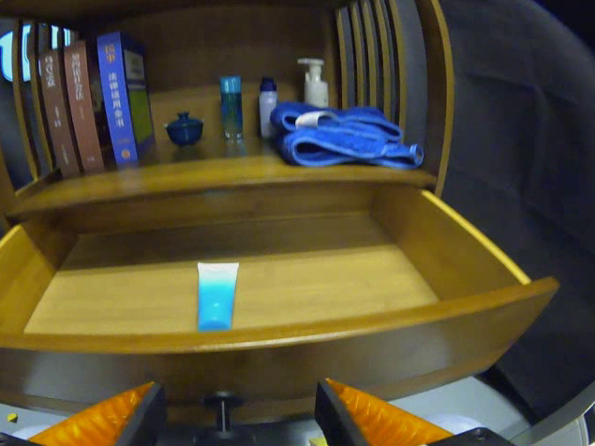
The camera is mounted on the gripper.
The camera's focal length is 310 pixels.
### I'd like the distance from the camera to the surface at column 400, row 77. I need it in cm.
Roughly 42.0 centimeters.

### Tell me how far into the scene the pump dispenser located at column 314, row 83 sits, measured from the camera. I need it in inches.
Roughly 21.2 inches.

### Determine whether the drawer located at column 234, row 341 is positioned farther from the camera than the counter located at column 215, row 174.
No.

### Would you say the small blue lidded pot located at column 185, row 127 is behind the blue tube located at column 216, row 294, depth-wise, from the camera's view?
Yes.

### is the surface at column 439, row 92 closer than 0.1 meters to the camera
No.

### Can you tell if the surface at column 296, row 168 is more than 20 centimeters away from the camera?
Yes.

